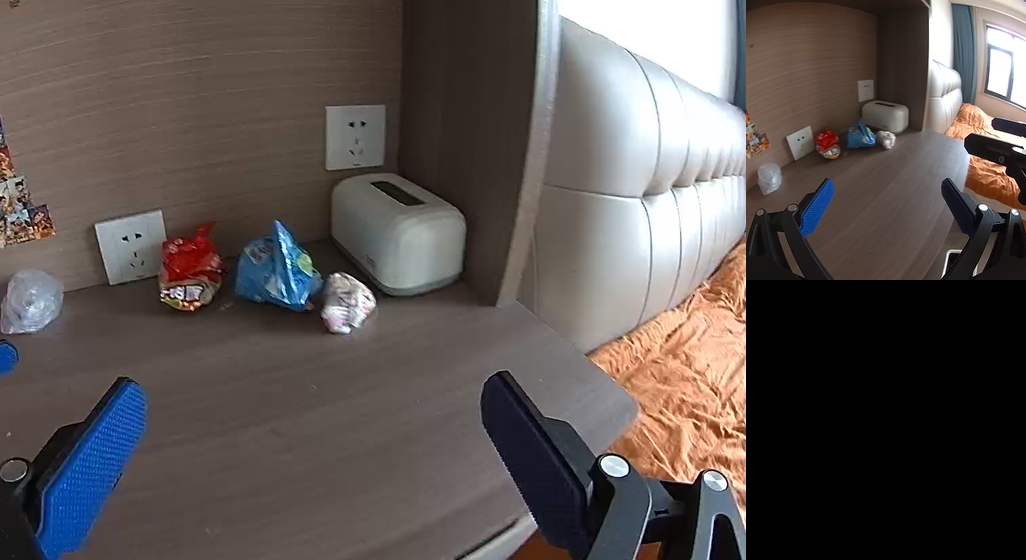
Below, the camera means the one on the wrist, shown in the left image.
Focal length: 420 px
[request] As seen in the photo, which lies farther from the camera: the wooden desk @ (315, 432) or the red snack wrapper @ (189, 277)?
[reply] The red snack wrapper
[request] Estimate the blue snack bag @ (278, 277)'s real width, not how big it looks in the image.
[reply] 7.7 centimetres
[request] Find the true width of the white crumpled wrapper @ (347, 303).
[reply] 5.0 centimetres
